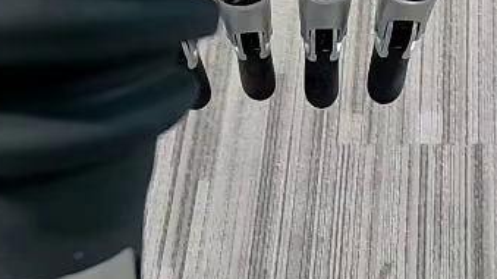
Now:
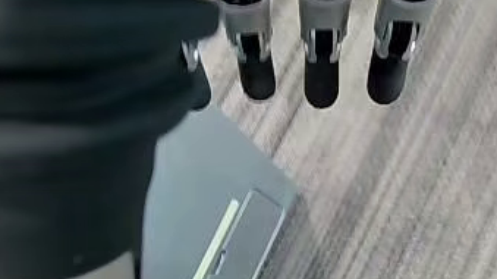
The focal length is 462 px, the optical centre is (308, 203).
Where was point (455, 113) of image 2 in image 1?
[299, 235]
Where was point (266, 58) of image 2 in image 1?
on the gripper
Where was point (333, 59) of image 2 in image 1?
on the gripper
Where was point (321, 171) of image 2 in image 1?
out of view
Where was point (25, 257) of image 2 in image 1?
on the gripper
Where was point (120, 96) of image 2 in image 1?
on the gripper
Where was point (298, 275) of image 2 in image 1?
out of view
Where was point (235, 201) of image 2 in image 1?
out of view
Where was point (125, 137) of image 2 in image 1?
on the gripper
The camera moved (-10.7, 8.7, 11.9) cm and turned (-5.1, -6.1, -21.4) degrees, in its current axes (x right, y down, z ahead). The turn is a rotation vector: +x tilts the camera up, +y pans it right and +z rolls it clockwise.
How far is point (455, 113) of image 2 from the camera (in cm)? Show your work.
Same point in image 1: (299, 235)
Lens distortion: small
Corrected for the turn = (299, 235) rotated by (5.1, 6.1, 21.4) degrees = (344, 198)
Disparity in x = 344 - 455 = -111 px
Pixels from centre = 344 - 308 = 36 px
Depth = (focal length * move right - pixels from centre * move ahead) / disparity = (462 * (-10.7) - 36 * 11.9) / (-111) = (-4943.4 - 428.4) / (-111) = -5371.8 / (-111) = 48.4 cm
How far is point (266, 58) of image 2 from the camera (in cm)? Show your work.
Same point in image 1: it moves with the camera, so can't triangulate
Estimated depth ~ 16.9 cm
